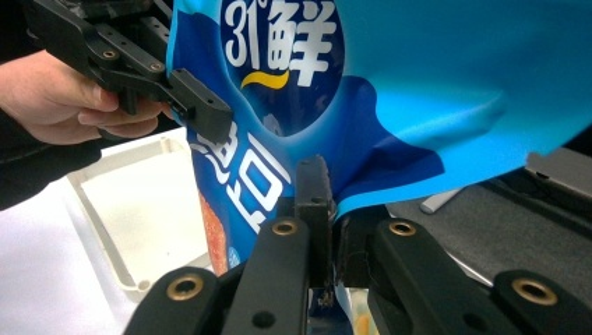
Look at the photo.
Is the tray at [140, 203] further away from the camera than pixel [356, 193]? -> Yes
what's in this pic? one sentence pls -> A blue printed bag is held up between two black grippers, with a person's hand on the left and a white tray behind.
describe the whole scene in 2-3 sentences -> A glossy blue bag with white Chinese lettering is being held by black gripper jaws in the foreground and a second black gripper at the upper left. A person's hand is visible by the second gripper. Behind the bag there's a white tray on a white surface on the left and a dark grey surface on the right.
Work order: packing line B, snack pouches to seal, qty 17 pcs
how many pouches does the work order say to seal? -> The work order says to seal 17 pcs.
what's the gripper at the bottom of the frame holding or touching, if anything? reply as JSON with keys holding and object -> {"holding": true, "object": "blue printed bag"}
